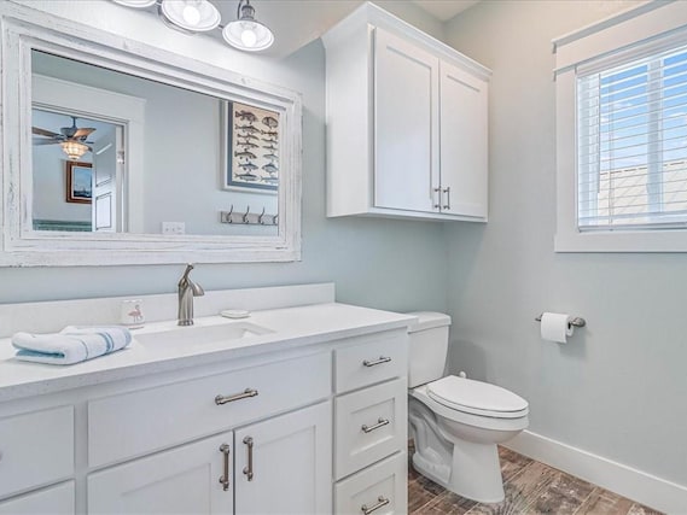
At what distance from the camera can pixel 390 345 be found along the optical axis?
58.7 inches

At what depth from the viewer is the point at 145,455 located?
36.8 inches

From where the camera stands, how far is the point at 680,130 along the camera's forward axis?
173 centimetres

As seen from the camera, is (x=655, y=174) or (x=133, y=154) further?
(x=655, y=174)

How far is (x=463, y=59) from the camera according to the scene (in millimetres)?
2164

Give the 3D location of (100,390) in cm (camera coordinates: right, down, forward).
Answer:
(-55, 30, 87)

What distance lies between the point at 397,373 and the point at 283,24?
1.62m

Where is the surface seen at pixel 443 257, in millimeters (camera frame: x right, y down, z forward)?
(653, 0, 2620)

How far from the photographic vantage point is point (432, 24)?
254 cm

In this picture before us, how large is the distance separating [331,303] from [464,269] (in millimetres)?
1011

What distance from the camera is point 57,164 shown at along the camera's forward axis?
1.26 metres

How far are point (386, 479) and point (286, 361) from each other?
0.69 metres

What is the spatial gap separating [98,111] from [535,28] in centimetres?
217

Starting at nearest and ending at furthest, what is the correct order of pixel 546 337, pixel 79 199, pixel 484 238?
pixel 79 199 → pixel 546 337 → pixel 484 238

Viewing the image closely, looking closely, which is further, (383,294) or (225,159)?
(383,294)

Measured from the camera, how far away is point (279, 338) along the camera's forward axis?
45.7 inches

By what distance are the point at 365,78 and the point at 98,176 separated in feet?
3.81

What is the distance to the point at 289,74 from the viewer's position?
183 cm

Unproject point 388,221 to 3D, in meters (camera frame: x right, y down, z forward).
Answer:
(0.25, -0.21, 2.27)

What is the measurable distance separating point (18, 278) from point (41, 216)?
20 centimetres

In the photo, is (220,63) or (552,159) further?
(552,159)

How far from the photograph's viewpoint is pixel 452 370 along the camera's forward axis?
258 cm

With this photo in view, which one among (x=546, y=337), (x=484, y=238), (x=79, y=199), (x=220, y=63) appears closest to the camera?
(x=79, y=199)
